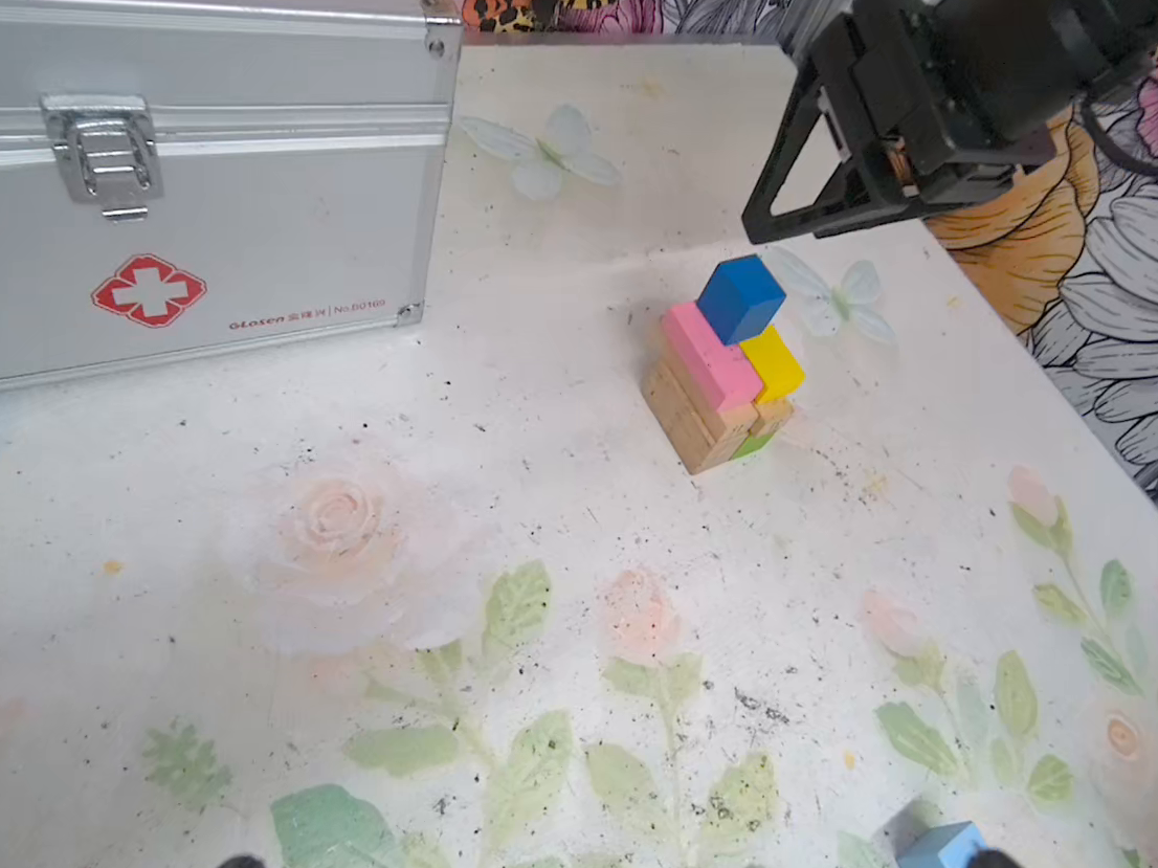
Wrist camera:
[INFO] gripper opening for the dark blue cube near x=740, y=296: 4 cm
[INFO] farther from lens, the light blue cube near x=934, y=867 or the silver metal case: The light blue cube
